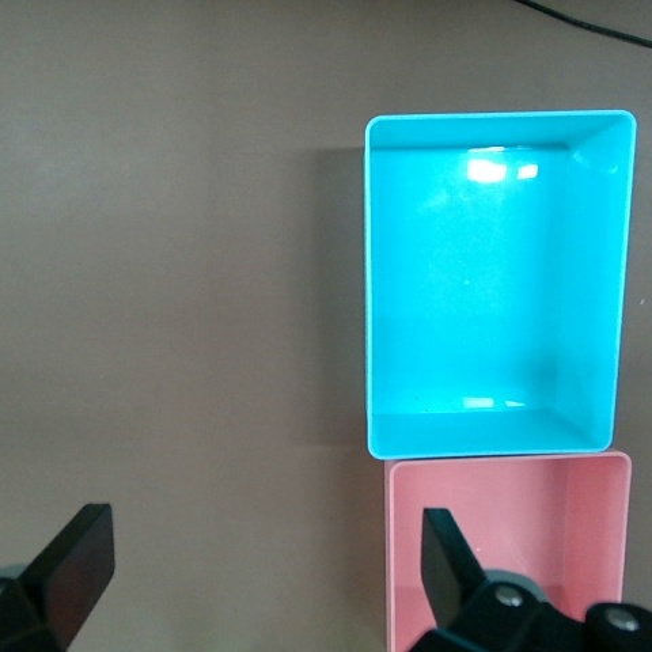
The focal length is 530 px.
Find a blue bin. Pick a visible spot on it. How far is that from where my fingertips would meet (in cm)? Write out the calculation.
Where the fingertips would meet: pixel (273, 519), depth ≈ 16.4 cm
Blue bin: pixel (499, 211), depth ≈ 56.8 cm
Forward = object depth - fingertip depth = 56.8 - 16.4 = 40.4 cm
Right of the fingertips ≈ 21.8 cm
Down from the fingertips ≈ -18.7 cm
Straight-line distance = sqrt(forward^2 + right^2 + down^2) = sqrt(40.4^2 + 21.8^2 + (-18.7)^2) = 49.6 cm
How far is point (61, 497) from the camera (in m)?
0.62
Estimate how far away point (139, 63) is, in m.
0.54
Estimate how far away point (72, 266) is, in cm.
57.3
